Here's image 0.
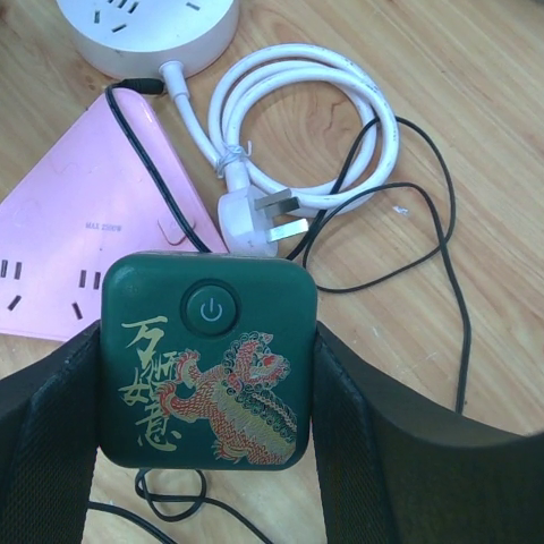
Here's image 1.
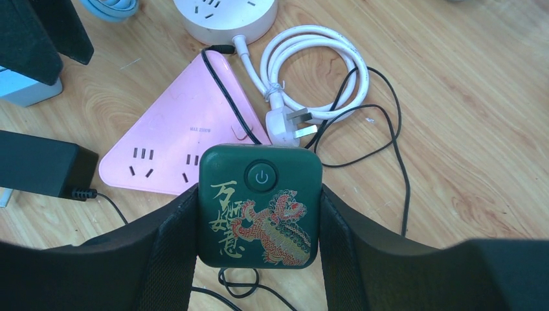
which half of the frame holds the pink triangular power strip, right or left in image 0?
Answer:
left
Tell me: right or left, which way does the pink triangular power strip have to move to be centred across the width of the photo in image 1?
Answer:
right
